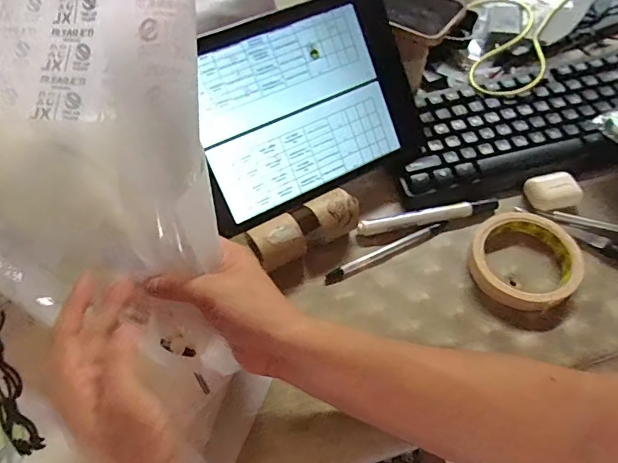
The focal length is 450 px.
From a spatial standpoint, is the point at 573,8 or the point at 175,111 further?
the point at 573,8

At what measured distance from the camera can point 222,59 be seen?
0.398 metres

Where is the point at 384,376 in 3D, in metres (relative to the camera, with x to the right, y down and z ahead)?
(0.050, 0.097, 0.298)

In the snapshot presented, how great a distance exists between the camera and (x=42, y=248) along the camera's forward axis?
1.107ft

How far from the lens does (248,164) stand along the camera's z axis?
41.2 cm

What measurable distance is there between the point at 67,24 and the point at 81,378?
284mm

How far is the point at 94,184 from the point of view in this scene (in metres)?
0.331

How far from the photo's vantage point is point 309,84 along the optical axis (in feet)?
1.412

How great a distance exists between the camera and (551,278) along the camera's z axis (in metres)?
0.428

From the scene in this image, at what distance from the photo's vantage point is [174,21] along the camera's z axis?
315 mm

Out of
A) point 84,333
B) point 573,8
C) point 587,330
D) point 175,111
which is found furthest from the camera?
point 573,8

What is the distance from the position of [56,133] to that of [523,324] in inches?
16.31

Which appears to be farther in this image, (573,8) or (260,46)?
(573,8)

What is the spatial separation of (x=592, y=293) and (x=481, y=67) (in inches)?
11.65

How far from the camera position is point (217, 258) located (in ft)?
1.104

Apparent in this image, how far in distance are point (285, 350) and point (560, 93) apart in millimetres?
438

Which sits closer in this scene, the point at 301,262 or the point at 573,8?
the point at 301,262

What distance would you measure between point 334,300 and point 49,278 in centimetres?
23.7

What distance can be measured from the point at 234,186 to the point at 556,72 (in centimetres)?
40.1

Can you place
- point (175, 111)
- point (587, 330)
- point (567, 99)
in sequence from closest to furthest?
point (175, 111) → point (587, 330) → point (567, 99)

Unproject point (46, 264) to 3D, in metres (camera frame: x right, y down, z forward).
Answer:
(-0.203, 0.026, 0.339)

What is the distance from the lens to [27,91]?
13.99 inches

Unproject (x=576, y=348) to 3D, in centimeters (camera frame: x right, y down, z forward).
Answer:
(22.8, 10.1, 39.1)
